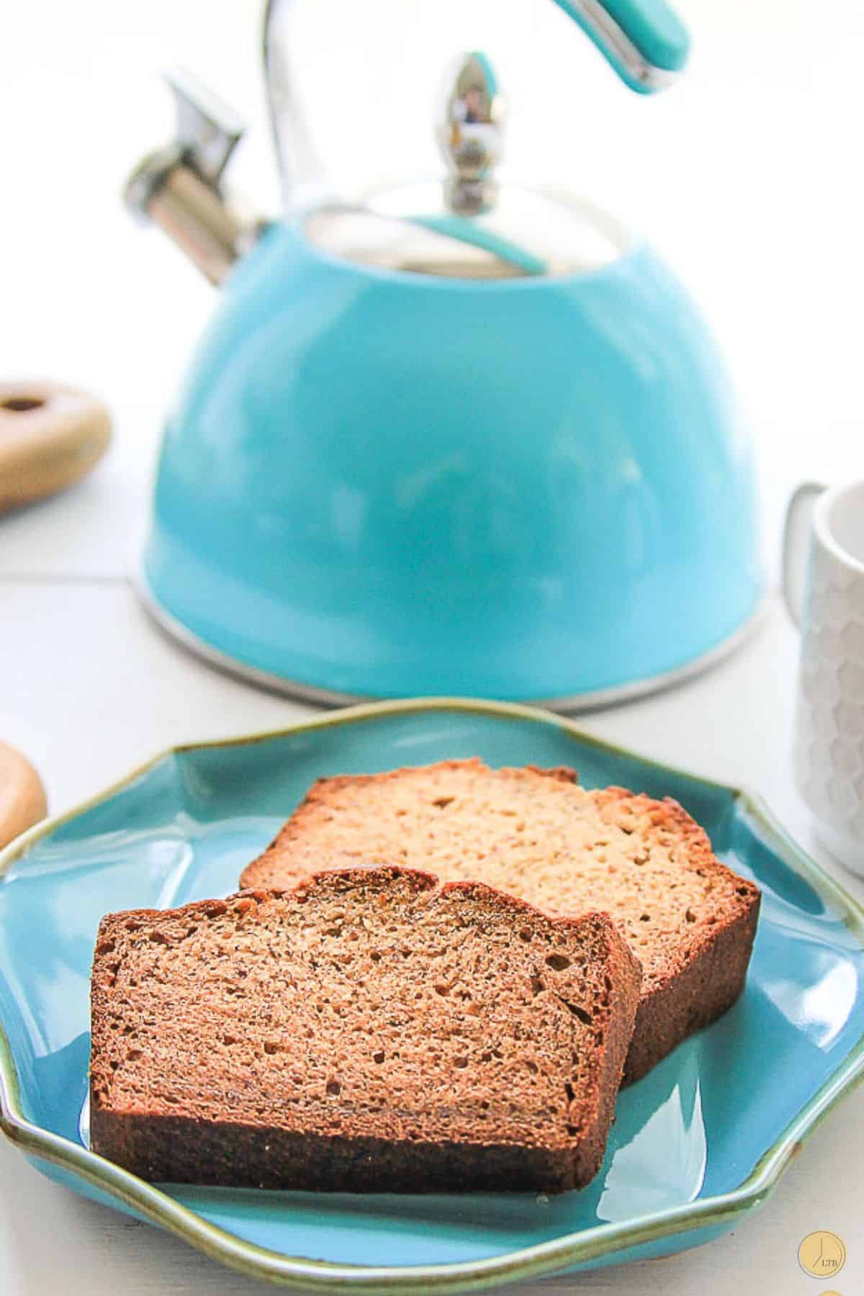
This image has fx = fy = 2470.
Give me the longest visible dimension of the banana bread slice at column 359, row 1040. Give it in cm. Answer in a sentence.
Physically, the banana bread slice at column 359, row 1040 is about 13.1 cm in length.
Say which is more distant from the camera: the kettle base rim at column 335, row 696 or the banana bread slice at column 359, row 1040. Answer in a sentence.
Of the two, the kettle base rim at column 335, row 696 and the banana bread slice at column 359, row 1040, the farther is the kettle base rim.
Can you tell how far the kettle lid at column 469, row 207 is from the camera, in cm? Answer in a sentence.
The kettle lid at column 469, row 207 has a depth from the camera of 79.0 cm.
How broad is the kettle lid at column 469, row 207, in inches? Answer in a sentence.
The width of the kettle lid at column 469, row 207 is 3.9 in.
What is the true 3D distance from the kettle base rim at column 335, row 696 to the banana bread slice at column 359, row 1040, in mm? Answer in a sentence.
Taking depth into account, the kettle base rim at column 335, row 696 and the banana bread slice at column 359, row 1040 are 191 mm apart.
